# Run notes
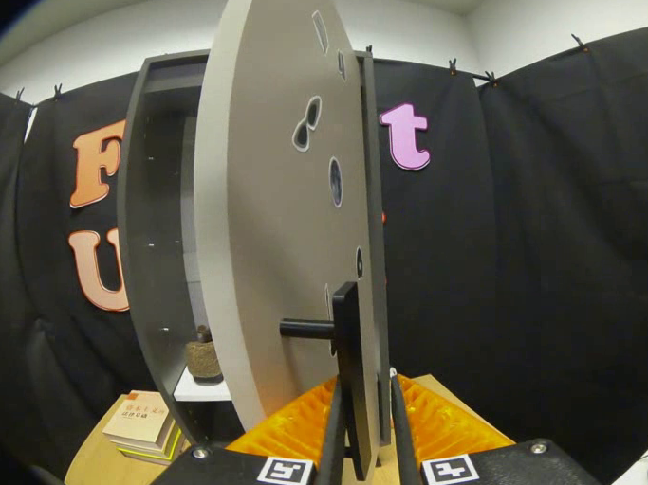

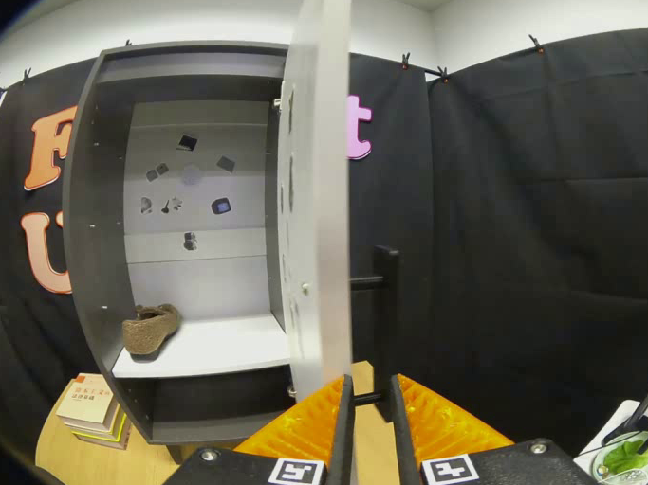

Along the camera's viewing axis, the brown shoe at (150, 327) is 44.2 centimetres out.
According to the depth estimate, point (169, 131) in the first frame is 51.4 centimetres from the camera.
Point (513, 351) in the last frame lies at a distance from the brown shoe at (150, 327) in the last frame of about 104.3 centimetres.
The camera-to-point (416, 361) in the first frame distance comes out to 99.0 centimetres.
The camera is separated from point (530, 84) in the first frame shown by 81.0 centimetres.
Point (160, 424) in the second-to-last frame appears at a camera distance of 50.2 centimetres.
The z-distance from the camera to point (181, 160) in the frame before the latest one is 62.7 centimetres.
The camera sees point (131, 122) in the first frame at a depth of 33.4 centimetres.
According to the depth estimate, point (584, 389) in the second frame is 58.2 centimetres from the camera.
